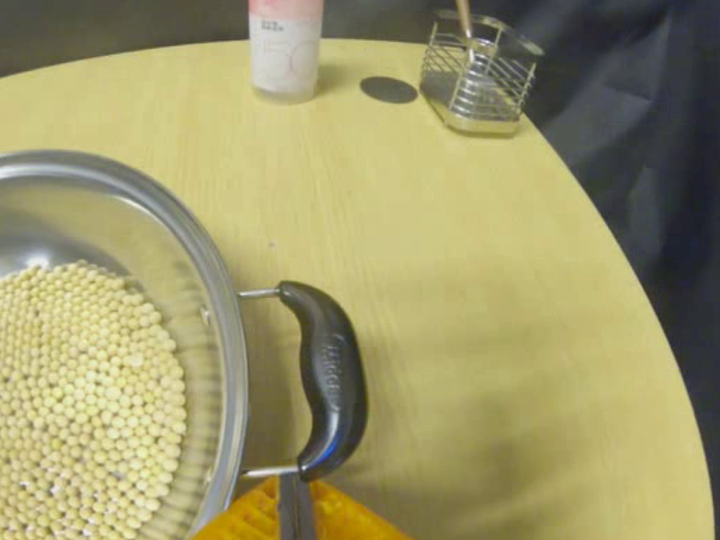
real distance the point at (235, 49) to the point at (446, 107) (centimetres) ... 26
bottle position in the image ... (285, 11)
